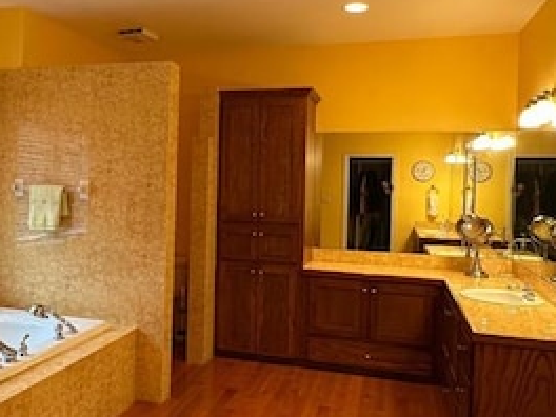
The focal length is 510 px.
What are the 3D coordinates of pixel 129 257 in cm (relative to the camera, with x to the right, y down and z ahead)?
(-105, 33, 338)

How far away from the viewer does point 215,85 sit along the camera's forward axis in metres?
4.85

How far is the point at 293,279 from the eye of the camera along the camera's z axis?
167 inches

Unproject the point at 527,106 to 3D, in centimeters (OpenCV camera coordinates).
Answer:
(163, -71, 378)

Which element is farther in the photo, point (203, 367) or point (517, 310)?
point (203, 367)

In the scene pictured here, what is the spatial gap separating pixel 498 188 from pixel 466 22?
1269mm

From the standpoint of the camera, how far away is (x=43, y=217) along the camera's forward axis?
11.1ft

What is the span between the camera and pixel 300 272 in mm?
4223

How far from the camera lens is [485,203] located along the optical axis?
422 cm

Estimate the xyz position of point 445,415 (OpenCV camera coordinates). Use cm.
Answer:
(100, 131, 353)

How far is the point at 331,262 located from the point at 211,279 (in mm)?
1041

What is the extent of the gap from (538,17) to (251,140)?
85.5 inches

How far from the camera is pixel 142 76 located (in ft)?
10.8

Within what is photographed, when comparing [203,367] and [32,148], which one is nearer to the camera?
[32,148]

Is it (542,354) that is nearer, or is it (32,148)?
(542,354)

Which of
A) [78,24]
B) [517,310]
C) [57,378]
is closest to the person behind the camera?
[57,378]

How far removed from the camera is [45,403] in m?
2.42

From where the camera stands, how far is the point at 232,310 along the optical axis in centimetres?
433

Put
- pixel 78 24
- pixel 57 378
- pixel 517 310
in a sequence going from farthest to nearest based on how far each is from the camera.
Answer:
1. pixel 78 24
2. pixel 517 310
3. pixel 57 378

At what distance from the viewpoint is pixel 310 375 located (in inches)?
161

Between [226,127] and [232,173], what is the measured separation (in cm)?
39

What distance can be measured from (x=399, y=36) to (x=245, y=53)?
1.34 m

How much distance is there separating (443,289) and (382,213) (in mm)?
837
